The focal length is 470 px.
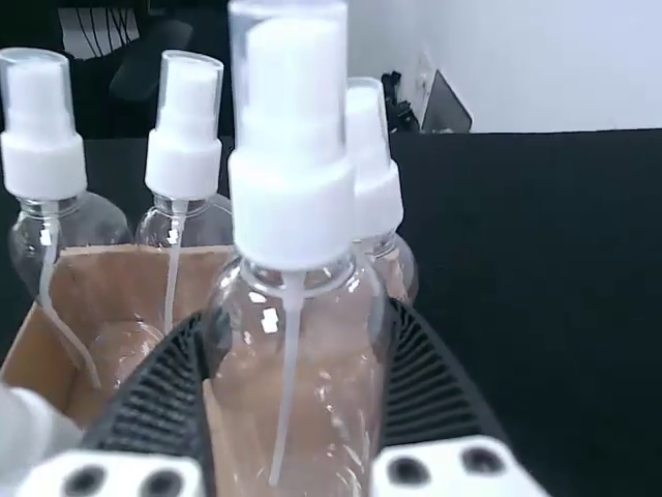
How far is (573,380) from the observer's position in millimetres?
236

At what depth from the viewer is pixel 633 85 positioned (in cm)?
61.3

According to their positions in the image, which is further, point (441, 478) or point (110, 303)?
point (110, 303)

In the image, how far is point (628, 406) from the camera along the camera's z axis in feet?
0.74

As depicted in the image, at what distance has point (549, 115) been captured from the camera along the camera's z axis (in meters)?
0.78

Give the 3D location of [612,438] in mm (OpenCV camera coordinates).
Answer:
(131, 90, 215)

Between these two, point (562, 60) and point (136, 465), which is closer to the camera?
point (136, 465)

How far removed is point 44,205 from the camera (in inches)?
6.05

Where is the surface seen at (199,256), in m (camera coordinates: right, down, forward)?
(-0.046, 0.005, 0.173)

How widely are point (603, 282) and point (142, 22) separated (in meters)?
1.08

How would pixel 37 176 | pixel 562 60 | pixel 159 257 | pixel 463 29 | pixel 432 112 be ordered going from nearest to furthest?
pixel 37 176 < pixel 159 257 < pixel 562 60 < pixel 463 29 < pixel 432 112

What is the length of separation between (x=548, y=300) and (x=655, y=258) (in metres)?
0.09

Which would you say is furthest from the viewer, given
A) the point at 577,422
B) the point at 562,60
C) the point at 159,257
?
the point at 562,60

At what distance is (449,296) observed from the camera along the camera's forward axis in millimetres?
274

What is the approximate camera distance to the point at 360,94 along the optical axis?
0.13 meters

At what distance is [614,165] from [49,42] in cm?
72.8

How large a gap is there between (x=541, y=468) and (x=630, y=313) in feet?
0.38

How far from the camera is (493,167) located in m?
0.37

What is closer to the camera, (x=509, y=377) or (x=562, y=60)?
(x=509, y=377)

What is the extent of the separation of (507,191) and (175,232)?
0.866ft

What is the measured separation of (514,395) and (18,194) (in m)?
0.22

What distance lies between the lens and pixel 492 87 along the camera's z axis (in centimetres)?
95.4

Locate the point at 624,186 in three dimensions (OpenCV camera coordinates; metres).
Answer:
(0.222, -0.041, 0.351)
